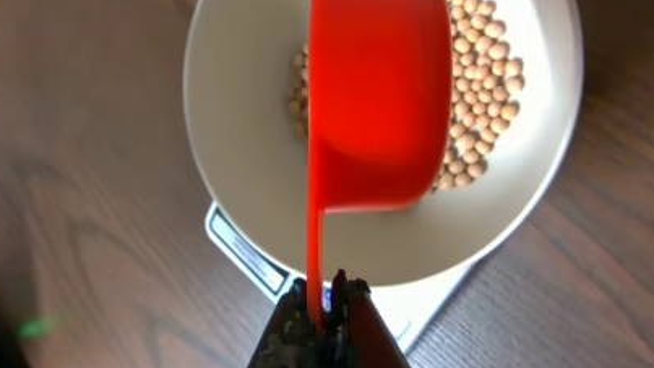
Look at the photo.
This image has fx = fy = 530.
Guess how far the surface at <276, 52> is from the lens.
The depth is 26.6 cm.
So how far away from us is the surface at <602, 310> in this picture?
Around 26.0 cm.
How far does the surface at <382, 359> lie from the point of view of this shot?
About 6.8 cm from the camera.
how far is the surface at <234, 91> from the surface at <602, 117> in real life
~17.7 cm
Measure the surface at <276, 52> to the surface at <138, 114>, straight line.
About 17.7 cm, straight-line.
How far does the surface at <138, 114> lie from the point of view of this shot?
39.7 cm, roughly.
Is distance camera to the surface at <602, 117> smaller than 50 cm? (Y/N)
Y
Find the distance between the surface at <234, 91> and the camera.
The depth is 25.4 cm.
